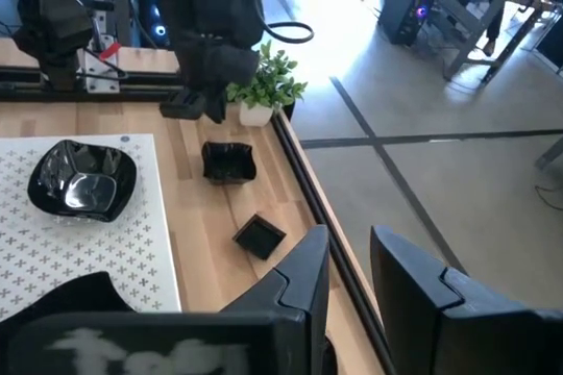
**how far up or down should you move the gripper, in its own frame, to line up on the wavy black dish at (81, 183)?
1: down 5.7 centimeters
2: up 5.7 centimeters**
1

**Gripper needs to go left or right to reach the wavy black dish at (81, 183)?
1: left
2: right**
1

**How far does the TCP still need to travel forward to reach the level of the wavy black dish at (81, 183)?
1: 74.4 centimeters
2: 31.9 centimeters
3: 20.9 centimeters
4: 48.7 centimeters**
3

